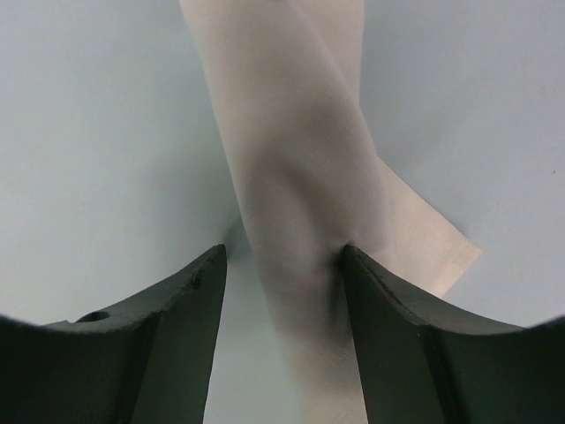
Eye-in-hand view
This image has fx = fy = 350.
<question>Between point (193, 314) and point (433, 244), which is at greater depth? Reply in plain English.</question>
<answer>Point (433, 244) sits farther back.</answer>
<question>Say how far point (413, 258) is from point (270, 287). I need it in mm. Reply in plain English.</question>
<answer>roughly 69 millimetres</answer>
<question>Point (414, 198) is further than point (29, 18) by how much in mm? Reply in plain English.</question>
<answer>36 millimetres behind.</answer>
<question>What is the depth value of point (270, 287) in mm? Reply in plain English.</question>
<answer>Around 145 millimetres.</answer>
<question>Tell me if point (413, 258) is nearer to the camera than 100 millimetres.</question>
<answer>No</answer>
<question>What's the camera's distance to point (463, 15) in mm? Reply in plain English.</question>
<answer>Close to 145 millimetres.</answer>
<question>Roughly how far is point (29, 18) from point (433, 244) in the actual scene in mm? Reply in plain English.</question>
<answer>That's roughly 187 millimetres.</answer>
